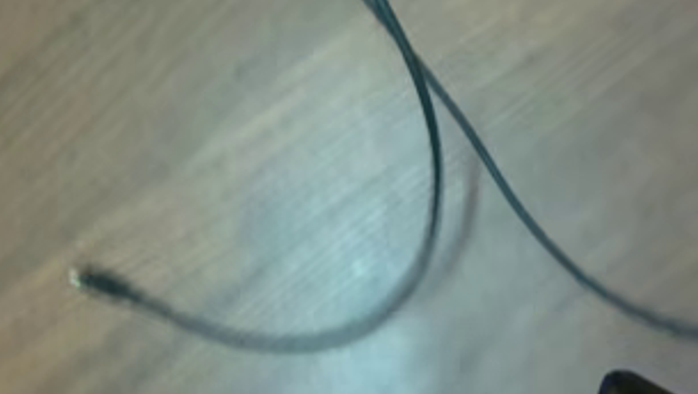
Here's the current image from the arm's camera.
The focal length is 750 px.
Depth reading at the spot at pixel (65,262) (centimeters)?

About 41.7 cm

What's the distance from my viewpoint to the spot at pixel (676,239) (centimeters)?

About 36.9 cm

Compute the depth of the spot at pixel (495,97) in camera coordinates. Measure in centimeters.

About 38.7 cm

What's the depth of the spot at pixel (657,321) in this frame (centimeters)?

About 36.7 cm

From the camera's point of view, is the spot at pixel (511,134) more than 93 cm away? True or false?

False

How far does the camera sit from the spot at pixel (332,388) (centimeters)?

About 38.7 cm

